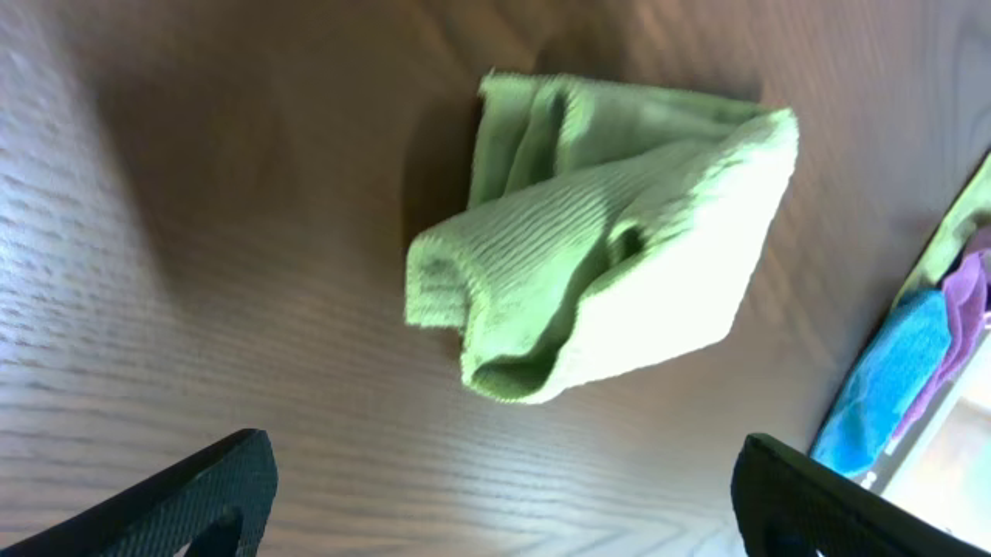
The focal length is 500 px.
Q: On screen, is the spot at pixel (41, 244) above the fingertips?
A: yes
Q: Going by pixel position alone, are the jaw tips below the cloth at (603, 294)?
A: yes
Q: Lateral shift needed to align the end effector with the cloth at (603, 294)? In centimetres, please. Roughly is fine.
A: 3 cm to the right
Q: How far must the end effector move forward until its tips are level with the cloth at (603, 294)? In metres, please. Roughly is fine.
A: around 0.06 m
